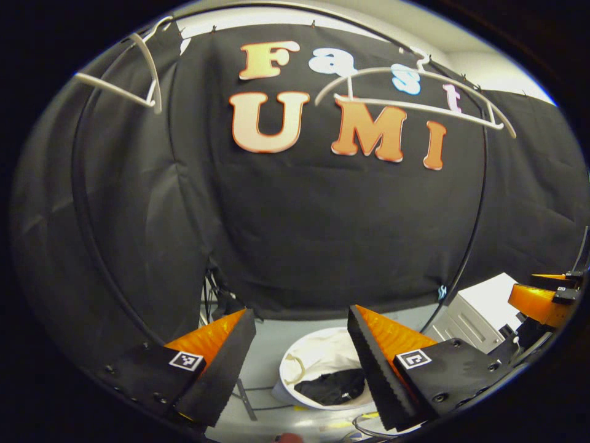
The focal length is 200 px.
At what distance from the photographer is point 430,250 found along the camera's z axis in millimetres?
972

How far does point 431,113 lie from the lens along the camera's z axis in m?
0.639

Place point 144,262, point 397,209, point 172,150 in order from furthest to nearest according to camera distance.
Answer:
point 397,209 > point 172,150 > point 144,262

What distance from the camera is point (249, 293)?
3.571ft

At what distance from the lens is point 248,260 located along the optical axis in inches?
39.90

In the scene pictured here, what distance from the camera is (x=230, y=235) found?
0.972m

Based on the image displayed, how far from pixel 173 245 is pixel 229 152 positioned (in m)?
0.522

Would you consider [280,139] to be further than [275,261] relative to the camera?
No

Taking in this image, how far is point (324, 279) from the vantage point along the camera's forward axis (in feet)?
3.409

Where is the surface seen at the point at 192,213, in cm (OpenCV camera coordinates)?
(-47.3, -4.4, 82.2)

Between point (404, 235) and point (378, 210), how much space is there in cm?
23.4

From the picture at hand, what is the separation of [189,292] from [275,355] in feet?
1.989

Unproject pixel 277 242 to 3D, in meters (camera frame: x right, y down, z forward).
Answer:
(-0.087, 0.115, 0.961)

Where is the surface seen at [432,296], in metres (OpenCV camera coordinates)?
(1.071, 0.669, 1.155)

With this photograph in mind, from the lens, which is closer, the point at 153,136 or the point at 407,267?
the point at 153,136

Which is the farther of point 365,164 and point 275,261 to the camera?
point 275,261

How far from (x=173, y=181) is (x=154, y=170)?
0.381 feet

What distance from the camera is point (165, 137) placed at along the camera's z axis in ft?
2.044

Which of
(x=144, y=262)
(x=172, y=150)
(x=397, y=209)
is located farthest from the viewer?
(x=397, y=209)

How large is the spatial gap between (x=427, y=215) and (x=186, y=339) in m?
1.106

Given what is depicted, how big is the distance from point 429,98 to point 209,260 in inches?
57.49

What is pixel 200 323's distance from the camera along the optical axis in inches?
34.45

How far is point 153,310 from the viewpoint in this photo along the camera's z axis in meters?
0.564
